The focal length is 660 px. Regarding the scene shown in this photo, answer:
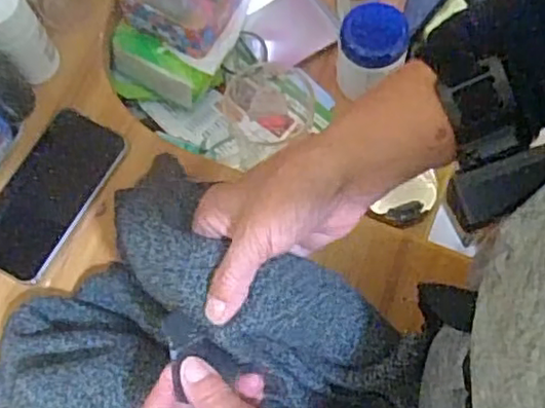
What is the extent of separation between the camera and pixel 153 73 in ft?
2.29

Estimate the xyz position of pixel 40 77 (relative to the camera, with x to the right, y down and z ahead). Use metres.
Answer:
(-0.221, -0.119, 0.647)

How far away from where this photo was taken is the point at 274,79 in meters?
0.72

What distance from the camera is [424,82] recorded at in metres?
0.37

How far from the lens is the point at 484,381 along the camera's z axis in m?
0.31

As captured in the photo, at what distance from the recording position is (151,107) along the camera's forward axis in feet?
2.40

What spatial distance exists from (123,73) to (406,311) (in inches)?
15.34

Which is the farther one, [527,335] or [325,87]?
[325,87]

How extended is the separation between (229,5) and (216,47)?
47 mm

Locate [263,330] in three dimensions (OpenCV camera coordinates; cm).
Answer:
(-0.5, 7.6, 39.0)

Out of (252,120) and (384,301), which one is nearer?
(384,301)

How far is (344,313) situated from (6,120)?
1.253ft

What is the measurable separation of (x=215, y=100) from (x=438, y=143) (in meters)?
0.42

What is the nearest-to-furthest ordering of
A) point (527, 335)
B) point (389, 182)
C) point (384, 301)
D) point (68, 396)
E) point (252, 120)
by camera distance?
point (527, 335)
point (389, 182)
point (68, 396)
point (384, 301)
point (252, 120)

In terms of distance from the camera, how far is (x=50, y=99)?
0.65 metres

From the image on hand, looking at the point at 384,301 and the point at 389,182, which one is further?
the point at 384,301

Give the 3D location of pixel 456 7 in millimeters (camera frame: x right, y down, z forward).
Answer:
(199, -209, 729)

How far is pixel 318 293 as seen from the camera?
410mm

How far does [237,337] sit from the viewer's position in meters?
0.39

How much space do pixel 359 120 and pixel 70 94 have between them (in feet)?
1.21

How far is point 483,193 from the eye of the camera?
37.0cm

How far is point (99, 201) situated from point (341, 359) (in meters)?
0.29

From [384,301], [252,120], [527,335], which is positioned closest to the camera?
[527,335]
